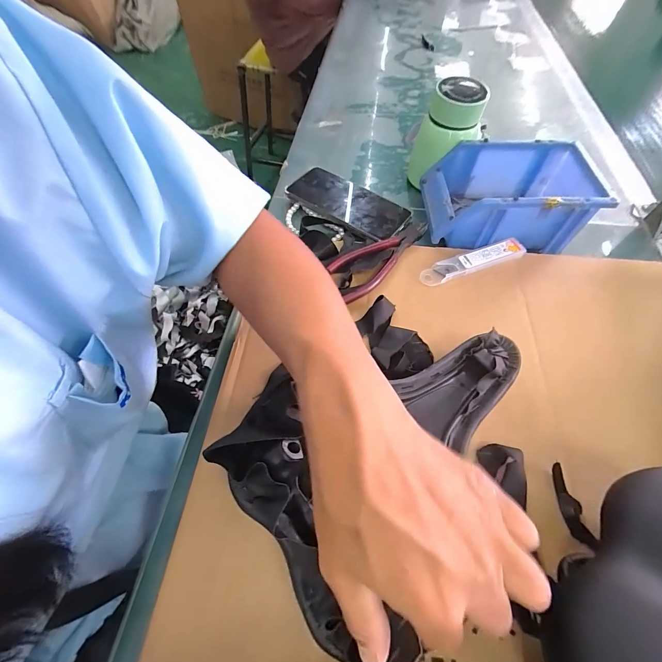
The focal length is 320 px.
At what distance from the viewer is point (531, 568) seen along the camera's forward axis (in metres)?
0.139

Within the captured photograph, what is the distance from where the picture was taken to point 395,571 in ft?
0.397

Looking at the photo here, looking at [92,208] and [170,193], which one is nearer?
[92,208]

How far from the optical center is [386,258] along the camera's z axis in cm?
35.9

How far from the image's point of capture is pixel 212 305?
3.667ft

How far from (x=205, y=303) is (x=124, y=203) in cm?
99.0

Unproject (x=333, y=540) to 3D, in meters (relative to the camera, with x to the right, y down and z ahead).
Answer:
(0.001, 0.088, 0.132)

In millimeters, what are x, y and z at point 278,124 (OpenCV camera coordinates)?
(-302, -1191, 1814)

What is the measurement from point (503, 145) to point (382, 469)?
431 millimetres

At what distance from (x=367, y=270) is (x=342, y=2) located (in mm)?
1107

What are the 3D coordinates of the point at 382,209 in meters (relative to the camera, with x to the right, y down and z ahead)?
(0.068, -0.160, 0.416)

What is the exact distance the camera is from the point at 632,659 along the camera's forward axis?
5.67 inches

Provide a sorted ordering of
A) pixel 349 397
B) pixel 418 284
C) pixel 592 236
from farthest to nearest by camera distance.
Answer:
pixel 592 236 > pixel 418 284 > pixel 349 397

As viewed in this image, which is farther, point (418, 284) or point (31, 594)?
point (418, 284)

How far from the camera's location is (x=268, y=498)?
0.204 m

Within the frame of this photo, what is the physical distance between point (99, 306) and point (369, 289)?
236mm

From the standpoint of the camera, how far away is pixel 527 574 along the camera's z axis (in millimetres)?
137

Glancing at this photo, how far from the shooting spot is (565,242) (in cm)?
37.5

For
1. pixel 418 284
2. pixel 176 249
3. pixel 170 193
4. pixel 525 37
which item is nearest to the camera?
pixel 170 193

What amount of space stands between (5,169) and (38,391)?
11.5 centimetres

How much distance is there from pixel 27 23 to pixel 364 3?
127.0 centimetres

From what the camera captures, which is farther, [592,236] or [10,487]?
[592,236]

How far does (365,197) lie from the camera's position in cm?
43.0
